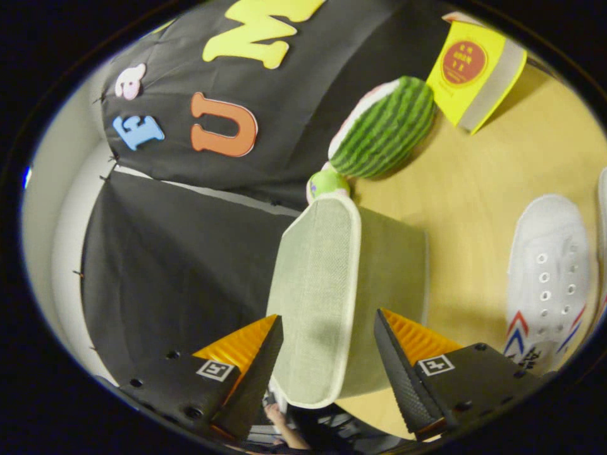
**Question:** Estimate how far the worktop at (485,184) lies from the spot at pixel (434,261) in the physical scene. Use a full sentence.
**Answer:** The real-world distance between the spot at pixel (434,261) and the worktop at (485,184) is approximately 15 centimetres.

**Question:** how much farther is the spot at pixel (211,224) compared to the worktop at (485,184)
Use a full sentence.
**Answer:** The depth of the spot at pixel (211,224) exceeds that of the worktop at (485,184) by 79 centimetres.

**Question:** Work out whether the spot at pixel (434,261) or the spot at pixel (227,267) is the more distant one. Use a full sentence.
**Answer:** Depth comparison of the spot at pixel (434,261) and the spot at pixel (227,267): the farther is the spot at pixel (227,267).

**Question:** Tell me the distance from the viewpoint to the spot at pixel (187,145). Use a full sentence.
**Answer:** The spot at pixel (187,145) has a depth from the camera of 73 centimetres.

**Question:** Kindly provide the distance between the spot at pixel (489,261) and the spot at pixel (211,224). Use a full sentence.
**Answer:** distance from the spot at pixel (489,261) to the spot at pixel (211,224) is roughly 106 centimetres

